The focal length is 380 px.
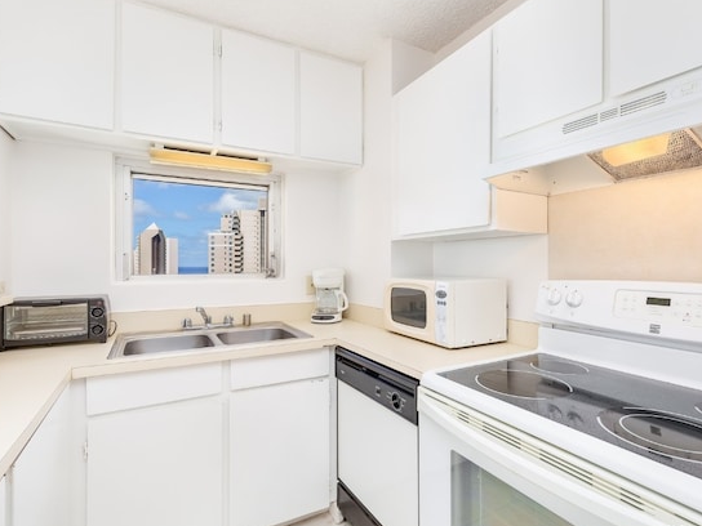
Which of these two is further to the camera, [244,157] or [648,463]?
[244,157]

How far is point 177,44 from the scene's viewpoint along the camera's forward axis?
1.80 metres

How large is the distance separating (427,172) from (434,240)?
1.49ft

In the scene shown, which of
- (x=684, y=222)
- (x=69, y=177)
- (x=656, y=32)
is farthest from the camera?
(x=69, y=177)

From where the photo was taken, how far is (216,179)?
7.62 feet

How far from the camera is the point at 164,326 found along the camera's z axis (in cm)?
206

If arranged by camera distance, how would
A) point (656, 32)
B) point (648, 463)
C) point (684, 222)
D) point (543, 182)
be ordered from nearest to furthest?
point (648, 463), point (656, 32), point (684, 222), point (543, 182)

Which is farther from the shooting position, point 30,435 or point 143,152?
point 143,152

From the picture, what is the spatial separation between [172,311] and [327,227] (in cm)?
108

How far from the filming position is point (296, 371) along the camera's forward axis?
5.82 ft

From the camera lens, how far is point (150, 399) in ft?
4.89

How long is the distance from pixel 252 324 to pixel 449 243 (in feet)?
4.11

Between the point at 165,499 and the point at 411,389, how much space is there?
1.11 meters

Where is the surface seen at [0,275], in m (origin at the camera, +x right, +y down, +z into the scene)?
(-1.52, 0.05, 1.64)

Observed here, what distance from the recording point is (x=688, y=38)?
2.87ft

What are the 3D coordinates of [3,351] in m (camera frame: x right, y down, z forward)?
(-1.45, 0.37, 1.57)

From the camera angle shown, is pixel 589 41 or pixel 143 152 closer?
pixel 589 41

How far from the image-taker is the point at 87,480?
55.0 inches

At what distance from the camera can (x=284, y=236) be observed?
2.45 metres

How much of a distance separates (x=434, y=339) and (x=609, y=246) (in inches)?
29.1

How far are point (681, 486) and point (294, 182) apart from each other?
2.24 m

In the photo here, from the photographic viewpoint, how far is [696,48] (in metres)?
0.86

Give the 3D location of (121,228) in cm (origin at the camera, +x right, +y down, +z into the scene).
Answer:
(-127, -19, 209)
